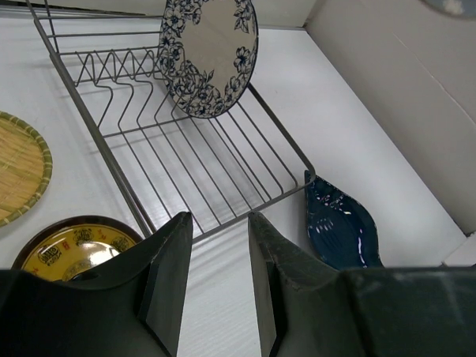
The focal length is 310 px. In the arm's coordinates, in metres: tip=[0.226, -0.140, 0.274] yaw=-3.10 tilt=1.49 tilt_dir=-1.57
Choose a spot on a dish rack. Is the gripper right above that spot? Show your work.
Dish rack: at (221, 168)
Where the gripper would land: (139, 317)
Offset right in the picture ≈ 0.098 m
Offset up in the picture ≈ 0.239 m
Picture right, in the arm's axes = (cos(yaw), sin(yaw)) = (cos(-3.10), sin(-3.10)) = (-0.999, -0.042)
Picture up, in the arm's axes = (-sin(yaw), cos(yaw)) = (0.042, -0.999)
Move = offset right × picture right + offset up × picture up = 0.098 × (-0.999, -0.042) + 0.239 × (0.042, -0.999) = (-0.088, -0.243) m
Target = tip + move = (0.226, -0.140) + (-0.088, -0.243) = (0.138, -0.383) m
Distance to move = √((-0.088)² + (-0.243)²) = 0.258 m
Lined up (within 0.02 m)? 0.258 ≥ 0.02, so no
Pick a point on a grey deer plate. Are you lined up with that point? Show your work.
Grey deer plate: at (208, 38)
Where the gripper would land: (139, 317)
Offset right in the picture ≈ 0.024 m
Offset up in the picture ≈ 0.361 m
Picture right, in the arm's axes = (cos(yaw), sin(yaw)) = (cos(-3.10), sin(-3.10)) = (-0.999, -0.042)
Picture up, in the arm's axes = (-sin(yaw), cos(yaw)) = (0.042, -0.999)
Move = offset right × picture right + offset up × picture up = 0.024 × (-0.999, -0.042) + 0.361 × (0.042, -0.999) = (-0.009, -0.362) m
Target = tip + move = (0.226, -0.140) + (-0.009, -0.362) = (0.217, -0.502) m
Distance to move = √((-0.009)² + (-0.362)²) = 0.362 m
Lined up (within 0.02 m)? 0.362 ≥ 0.02, so no
